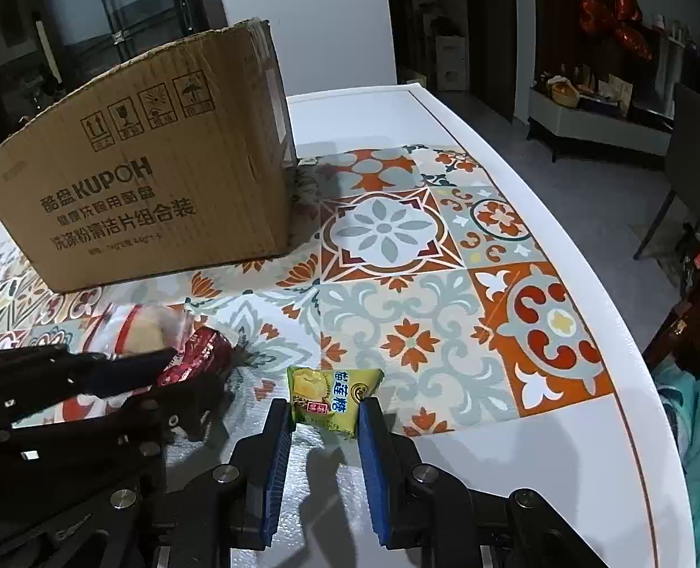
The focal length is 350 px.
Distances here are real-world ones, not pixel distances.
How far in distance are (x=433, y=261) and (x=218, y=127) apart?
0.148 metres

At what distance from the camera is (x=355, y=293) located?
20.0 cm

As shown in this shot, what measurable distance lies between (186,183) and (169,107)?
0.048 m

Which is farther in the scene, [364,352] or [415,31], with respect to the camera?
[415,31]

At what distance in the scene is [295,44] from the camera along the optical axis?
41.89 inches

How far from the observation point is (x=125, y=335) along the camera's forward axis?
6.75 inches

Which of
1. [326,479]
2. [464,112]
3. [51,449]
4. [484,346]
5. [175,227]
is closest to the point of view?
[51,449]

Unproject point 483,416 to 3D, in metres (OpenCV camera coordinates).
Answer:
(0.062, 0.059, 0.141)

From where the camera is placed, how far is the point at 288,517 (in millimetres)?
117

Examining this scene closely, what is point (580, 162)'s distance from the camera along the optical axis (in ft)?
6.028

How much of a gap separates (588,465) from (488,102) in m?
3.245

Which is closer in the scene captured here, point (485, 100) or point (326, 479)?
point (326, 479)

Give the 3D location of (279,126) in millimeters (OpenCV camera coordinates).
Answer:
(-48, -113, 226)

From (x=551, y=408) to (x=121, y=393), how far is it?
0.208 meters

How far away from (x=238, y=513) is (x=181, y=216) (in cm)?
18.2

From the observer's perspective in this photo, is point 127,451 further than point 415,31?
No

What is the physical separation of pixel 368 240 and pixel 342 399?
5.55 inches

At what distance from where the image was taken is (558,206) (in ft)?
4.880

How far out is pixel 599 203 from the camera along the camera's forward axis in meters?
1.504

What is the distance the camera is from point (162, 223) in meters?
0.197

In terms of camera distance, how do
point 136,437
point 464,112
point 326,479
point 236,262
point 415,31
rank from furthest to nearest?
1. point 415,31
2. point 464,112
3. point 236,262
4. point 326,479
5. point 136,437

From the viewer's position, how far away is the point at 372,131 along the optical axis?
38.0 centimetres

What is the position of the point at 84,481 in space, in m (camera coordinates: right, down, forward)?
(-0.076, 0.055, 0.065)
